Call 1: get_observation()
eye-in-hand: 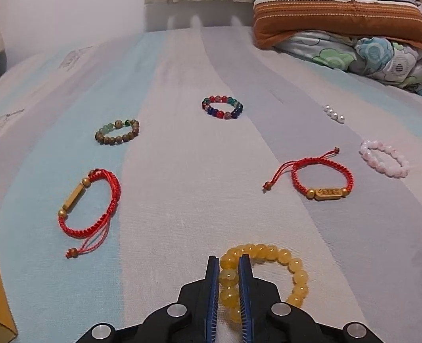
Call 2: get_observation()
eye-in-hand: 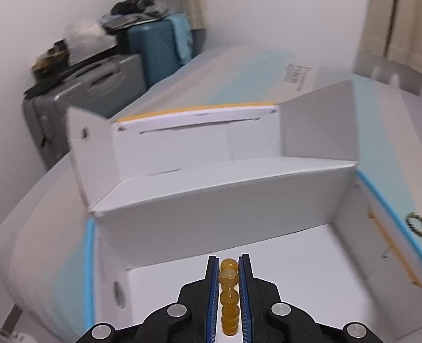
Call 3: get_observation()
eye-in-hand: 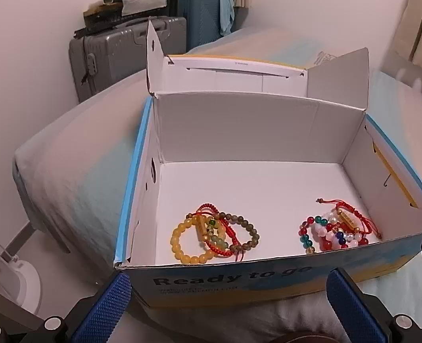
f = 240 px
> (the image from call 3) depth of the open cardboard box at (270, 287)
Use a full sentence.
The open cardboard box at (270, 287) appears at a camera distance of 19.8 cm.
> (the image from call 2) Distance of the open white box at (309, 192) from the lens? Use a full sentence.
The depth of the open white box at (309, 192) is 30.1 cm.
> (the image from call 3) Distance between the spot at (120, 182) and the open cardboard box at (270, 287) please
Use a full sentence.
A straight line from the spot at (120, 182) to the open cardboard box at (270, 287) would be 26.8 cm long.
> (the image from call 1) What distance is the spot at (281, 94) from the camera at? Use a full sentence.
The distance from the camera to the spot at (281, 94) is 41.2 cm.
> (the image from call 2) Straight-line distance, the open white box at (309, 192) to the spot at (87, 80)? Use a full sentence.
In the real scene, the open white box at (309, 192) and the spot at (87, 80) are separated by 73.8 cm, point to point.
